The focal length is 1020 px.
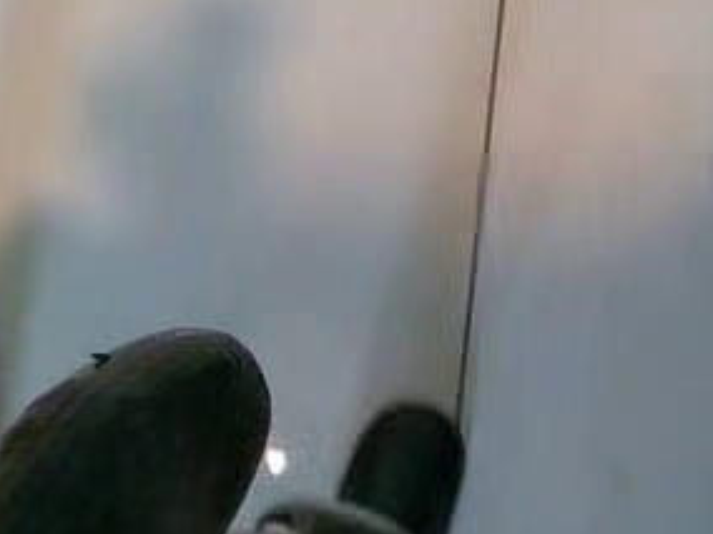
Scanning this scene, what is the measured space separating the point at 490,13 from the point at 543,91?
0.058 metres

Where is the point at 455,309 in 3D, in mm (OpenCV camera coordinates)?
(62, 26, 621)

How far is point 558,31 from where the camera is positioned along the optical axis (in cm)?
61.7

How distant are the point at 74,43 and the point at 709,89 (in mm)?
390

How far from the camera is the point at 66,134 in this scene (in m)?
0.641

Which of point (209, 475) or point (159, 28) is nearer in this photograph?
point (209, 475)

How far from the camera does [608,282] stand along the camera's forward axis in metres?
0.612

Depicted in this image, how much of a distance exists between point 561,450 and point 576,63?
23.8cm

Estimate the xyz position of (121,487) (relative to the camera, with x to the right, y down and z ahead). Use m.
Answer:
(-0.016, 0.016, 0.075)

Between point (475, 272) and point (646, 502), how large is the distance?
6.91 inches

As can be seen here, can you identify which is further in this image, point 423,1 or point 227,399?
point 423,1

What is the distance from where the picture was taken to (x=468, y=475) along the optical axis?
24.21 inches

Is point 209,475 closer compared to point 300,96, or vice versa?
point 209,475

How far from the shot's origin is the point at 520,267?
0.617 meters

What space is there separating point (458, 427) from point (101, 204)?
0.255m

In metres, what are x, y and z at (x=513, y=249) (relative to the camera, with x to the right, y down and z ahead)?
(0.097, -0.011, 0.618)

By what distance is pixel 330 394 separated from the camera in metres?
0.625

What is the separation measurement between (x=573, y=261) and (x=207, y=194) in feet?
0.746

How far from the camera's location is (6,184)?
64.3 centimetres

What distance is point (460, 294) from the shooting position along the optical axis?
621 millimetres

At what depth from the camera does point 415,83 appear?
62.5cm
